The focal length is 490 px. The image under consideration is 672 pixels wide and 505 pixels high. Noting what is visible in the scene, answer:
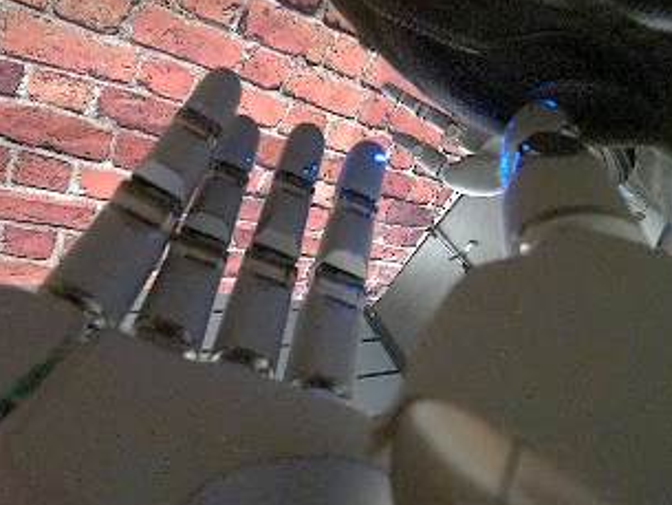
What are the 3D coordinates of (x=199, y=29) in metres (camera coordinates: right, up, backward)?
(-0.213, 0.316, -0.730)

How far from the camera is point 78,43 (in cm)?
66.3

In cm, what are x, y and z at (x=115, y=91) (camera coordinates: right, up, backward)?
(-35.2, 23.6, -74.0)

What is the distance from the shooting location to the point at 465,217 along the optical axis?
8.058 feet

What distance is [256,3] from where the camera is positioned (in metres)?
0.749

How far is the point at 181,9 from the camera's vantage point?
70.0 centimetres

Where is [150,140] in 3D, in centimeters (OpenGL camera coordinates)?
(-32.7, 18.1, -82.3)

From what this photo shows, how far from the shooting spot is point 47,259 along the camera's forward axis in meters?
0.854

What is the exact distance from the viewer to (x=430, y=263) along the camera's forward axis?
2.547 m

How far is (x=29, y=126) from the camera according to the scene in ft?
2.336

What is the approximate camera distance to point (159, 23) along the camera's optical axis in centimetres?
69.7

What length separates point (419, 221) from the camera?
4.576ft
